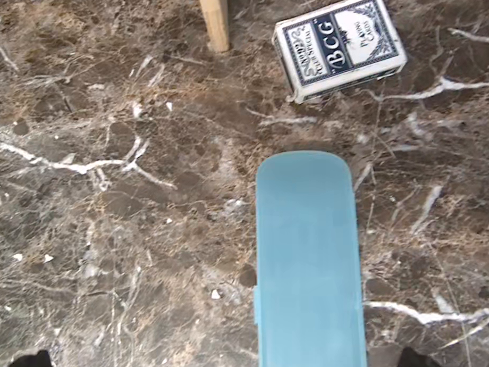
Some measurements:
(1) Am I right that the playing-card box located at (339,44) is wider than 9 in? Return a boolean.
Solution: false
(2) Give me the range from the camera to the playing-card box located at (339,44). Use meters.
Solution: 0.294 m
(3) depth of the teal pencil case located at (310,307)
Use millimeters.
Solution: 260 mm
